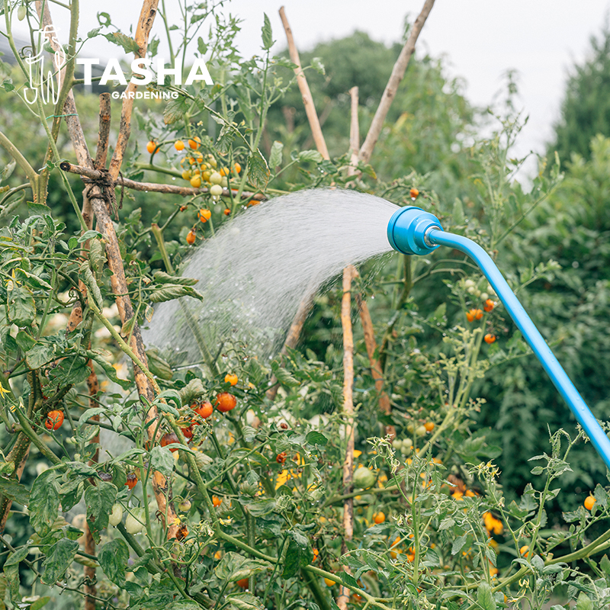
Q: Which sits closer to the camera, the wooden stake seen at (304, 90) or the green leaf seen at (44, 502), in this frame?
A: The green leaf
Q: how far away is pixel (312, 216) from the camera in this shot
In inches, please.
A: 55.7in
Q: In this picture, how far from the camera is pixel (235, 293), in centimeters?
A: 139.2cm
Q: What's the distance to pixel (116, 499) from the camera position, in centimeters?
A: 100.7cm
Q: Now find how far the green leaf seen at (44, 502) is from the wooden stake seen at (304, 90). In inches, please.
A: 40.1in
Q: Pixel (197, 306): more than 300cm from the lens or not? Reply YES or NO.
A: NO
